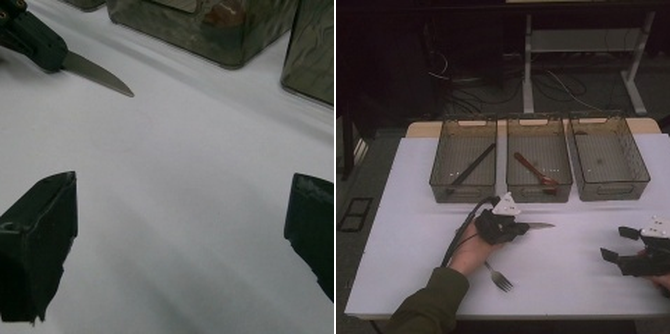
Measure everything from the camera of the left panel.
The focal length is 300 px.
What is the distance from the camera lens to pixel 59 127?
19.7 centimetres

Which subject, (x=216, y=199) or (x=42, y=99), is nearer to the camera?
(x=216, y=199)

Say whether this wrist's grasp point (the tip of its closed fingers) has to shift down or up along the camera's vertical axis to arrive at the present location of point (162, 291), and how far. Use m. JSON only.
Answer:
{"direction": "down", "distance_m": 0.045}

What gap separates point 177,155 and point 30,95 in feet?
0.422

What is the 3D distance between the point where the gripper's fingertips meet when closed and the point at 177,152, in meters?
0.063

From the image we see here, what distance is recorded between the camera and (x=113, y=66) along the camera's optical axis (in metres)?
0.238

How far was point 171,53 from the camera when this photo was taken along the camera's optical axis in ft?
0.796

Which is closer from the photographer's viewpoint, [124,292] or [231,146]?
[124,292]

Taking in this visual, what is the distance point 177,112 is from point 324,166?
9.0 cm

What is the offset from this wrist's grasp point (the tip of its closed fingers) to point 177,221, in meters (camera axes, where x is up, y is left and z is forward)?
(-0.020, -0.002, 0.033)

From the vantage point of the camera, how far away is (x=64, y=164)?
174 mm

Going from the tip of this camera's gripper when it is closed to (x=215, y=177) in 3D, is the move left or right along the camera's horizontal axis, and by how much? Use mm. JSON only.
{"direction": "right", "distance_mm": 22}

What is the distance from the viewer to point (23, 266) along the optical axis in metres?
0.061

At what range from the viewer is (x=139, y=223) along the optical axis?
14.6 cm

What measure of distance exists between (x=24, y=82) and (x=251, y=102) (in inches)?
6.81

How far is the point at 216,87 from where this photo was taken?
210 mm

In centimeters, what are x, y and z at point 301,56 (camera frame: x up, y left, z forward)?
(6.6, -8.0, 18.3)

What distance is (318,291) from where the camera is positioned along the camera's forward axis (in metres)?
0.121

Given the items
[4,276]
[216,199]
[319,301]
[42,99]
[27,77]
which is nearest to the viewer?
[4,276]

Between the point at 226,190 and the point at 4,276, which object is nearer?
the point at 4,276

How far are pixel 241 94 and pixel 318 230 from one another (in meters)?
0.136

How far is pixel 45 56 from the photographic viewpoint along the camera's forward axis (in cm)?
22.6

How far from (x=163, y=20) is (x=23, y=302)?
22.8cm

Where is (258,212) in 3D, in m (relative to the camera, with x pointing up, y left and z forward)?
(-0.021, -0.043, 0.146)

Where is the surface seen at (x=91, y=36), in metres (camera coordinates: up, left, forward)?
(0.120, 0.070, 0.274)

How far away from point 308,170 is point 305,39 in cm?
7.6

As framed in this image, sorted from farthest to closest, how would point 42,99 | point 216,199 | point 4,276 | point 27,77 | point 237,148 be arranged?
1. point 27,77
2. point 42,99
3. point 237,148
4. point 216,199
5. point 4,276
